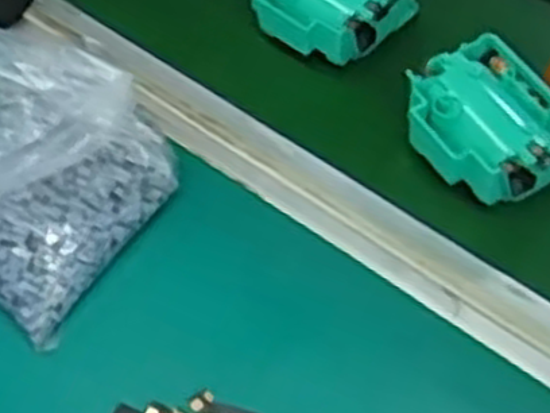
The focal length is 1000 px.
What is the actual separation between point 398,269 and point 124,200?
13.1 cm

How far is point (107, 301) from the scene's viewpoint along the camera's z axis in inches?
18.58

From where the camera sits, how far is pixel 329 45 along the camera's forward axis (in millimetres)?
522

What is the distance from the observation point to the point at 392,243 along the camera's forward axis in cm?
47.6

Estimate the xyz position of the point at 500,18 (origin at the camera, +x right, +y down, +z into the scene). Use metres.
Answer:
(0.129, -0.108, 0.572)

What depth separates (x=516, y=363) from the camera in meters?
0.448

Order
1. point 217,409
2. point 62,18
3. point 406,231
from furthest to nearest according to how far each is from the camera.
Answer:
1. point 62,18
2. point 406,231
3. point 217,409

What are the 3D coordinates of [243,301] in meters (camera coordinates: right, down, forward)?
(-0.015, 0.043, 0.466)

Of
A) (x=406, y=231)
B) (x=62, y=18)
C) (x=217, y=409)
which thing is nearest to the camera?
(x=217, y=409)

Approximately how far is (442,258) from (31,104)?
0.661ft

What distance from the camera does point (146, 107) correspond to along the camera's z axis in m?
0.501

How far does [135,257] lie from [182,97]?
0.320 ft

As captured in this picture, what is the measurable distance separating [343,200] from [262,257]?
0.165 feet

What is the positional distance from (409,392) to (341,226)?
0.087m

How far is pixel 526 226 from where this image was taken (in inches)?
19.93

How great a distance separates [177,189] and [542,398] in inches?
7.50

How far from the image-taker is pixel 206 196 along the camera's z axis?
48.8 centimetres

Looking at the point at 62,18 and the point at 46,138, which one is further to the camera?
the point at 62,18

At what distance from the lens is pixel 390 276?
0.469 meters

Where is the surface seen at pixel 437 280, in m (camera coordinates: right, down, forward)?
(0.074, 0.033, 0.466)

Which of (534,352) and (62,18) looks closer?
(534,352)

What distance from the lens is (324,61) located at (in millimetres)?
543
